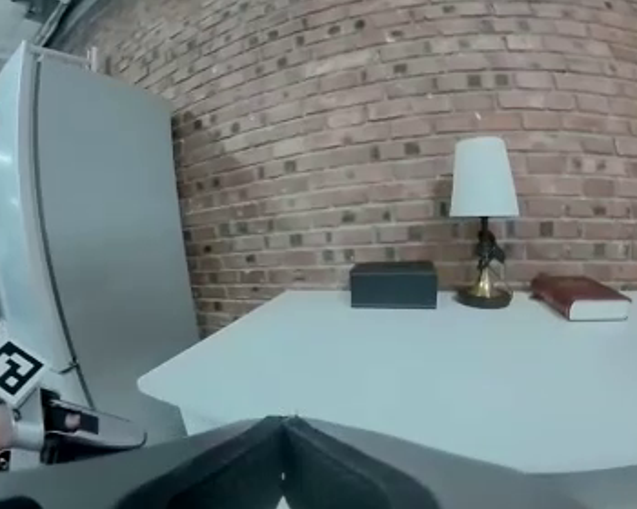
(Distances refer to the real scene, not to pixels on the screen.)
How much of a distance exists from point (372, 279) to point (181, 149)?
85.8cm

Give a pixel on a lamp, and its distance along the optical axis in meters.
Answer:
[481,200], 0.547 meters

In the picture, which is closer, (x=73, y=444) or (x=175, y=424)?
(x=73, y=444)

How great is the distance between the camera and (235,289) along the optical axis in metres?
0.962

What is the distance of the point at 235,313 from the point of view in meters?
0.977

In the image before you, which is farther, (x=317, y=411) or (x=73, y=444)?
(x=317, y=411)

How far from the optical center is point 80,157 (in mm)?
545

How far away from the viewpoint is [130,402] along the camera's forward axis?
2.036 feet

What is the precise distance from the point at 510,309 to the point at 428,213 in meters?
0.322

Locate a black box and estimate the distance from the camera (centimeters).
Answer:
(395, 282), 61.6 centimeters

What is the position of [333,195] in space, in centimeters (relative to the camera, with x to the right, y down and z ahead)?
(4.7, -17.5, 81.1)

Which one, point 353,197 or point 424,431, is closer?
point 424,431

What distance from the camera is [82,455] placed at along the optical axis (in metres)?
0.165

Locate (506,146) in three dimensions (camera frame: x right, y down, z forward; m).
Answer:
(0.499, -0.291, 0.651)

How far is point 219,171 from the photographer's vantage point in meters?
0.914

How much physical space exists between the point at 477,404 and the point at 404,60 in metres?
0.828

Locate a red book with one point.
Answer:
(579,299)

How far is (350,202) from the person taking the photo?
80.0cm

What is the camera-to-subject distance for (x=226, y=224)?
935 millimetres

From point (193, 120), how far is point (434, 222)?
89.3cm
